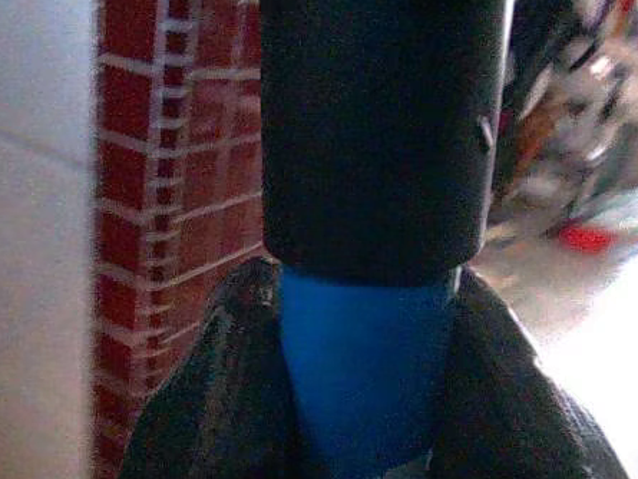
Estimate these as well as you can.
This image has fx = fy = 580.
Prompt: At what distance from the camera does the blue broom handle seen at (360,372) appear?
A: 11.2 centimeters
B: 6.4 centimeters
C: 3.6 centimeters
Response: B

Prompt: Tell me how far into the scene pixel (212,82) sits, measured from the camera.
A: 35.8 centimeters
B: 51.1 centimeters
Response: A

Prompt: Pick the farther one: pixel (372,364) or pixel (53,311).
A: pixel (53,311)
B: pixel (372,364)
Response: A

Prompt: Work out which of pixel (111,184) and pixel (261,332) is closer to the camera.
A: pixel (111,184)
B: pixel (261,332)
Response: B

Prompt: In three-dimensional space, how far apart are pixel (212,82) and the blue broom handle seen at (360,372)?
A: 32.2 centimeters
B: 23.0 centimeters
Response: A

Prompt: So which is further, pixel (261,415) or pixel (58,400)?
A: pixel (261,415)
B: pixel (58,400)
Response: B

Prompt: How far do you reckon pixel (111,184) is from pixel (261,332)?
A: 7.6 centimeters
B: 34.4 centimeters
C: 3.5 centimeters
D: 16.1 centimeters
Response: B

